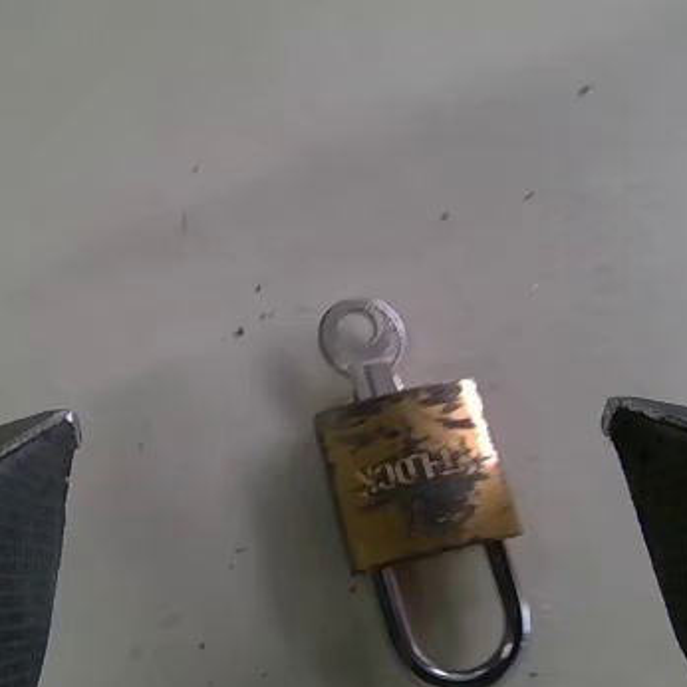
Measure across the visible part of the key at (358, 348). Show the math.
Real span: about 1.3 cm
Endpoints: (324, 357), (405, 337)
Apparent span = sqrt((405 - 324)^2 + (357 - 337)^2) = 83 px
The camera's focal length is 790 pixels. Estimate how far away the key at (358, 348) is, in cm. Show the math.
Depth = focal length * real span / apparent span = 790 * 1.3 / 83 = 12.4 cm
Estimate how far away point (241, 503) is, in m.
0.121
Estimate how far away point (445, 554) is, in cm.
11.4
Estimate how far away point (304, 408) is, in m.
0.126
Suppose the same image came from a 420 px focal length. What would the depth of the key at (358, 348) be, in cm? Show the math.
Depth = focal length * real span / apparent span = 420 * 1.3 / 83 = 6.6 cm
